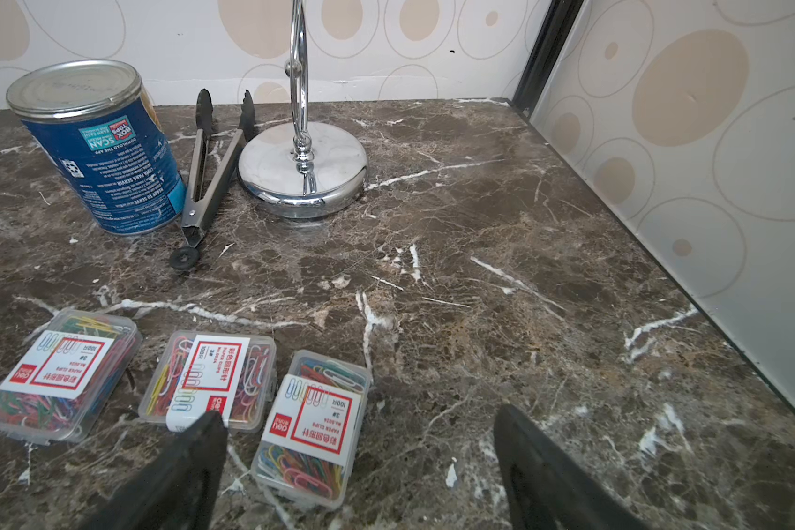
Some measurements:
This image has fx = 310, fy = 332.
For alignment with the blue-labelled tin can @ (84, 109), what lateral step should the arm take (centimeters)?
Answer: left by 19.2
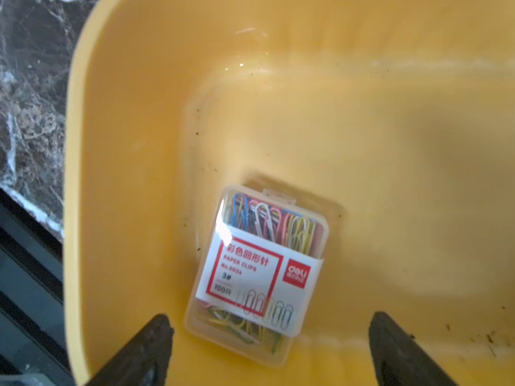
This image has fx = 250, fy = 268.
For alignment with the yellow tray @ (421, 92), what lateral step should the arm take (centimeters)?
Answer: right by 7.6
